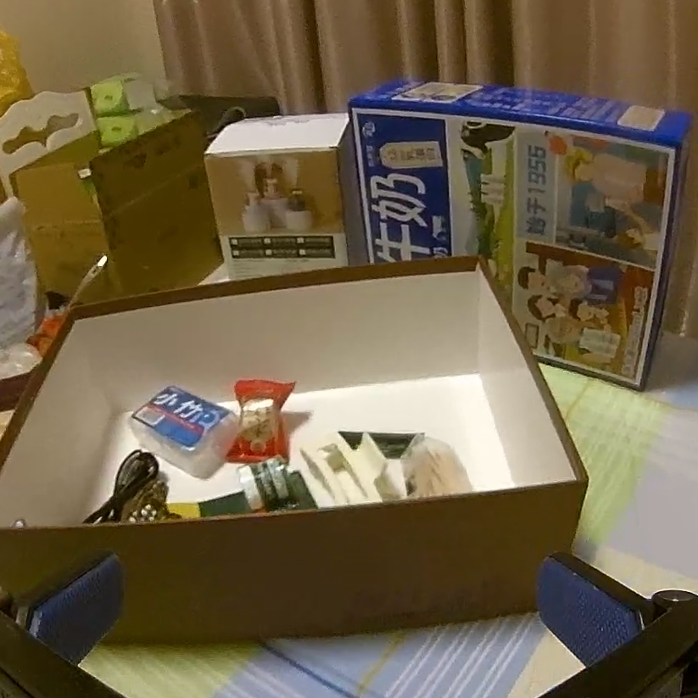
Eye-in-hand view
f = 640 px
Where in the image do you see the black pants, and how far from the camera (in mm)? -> I'd need a view that shows the black pants, and this one doesn't.
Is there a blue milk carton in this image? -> Yes
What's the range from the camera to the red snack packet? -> About 492 millimeters
